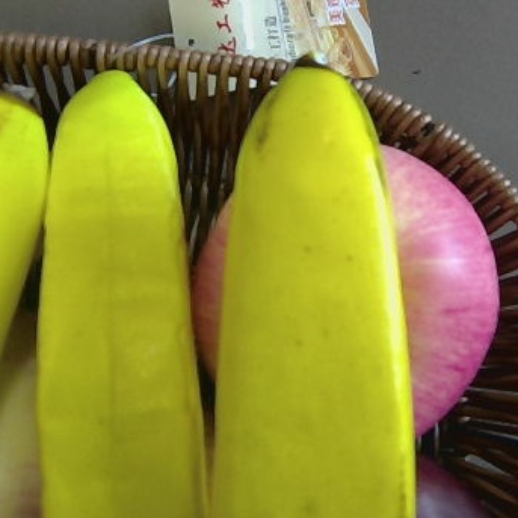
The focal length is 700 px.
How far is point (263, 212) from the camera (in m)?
0.137
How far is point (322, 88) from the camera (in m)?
0.147
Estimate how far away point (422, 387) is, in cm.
16.5
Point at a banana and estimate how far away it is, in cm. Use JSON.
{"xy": [316, 437], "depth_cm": 12.6}
